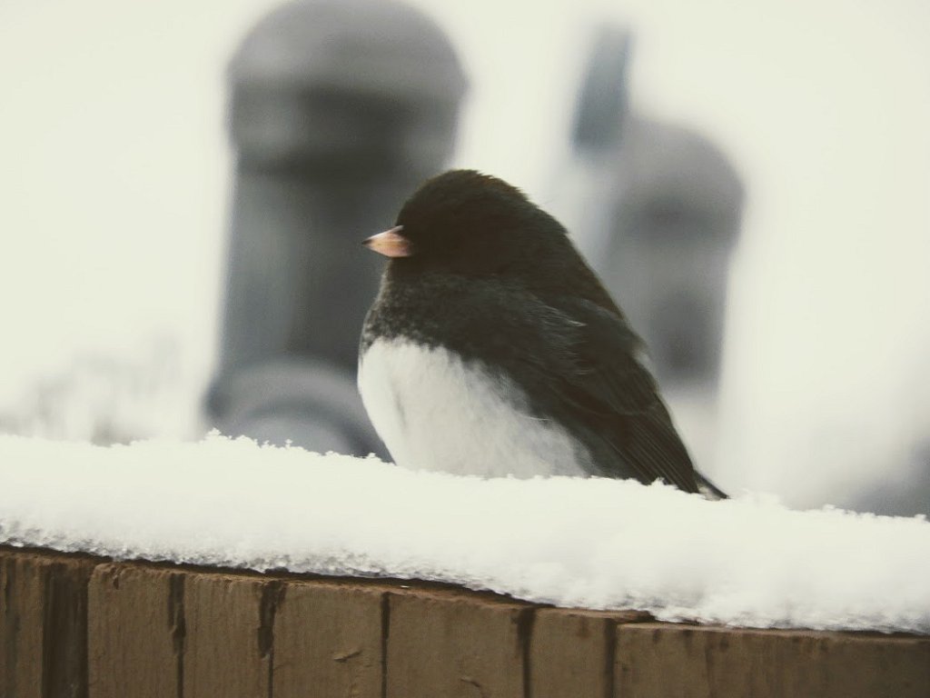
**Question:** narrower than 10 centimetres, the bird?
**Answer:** yes

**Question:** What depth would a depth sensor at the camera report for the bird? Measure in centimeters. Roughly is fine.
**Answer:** 35

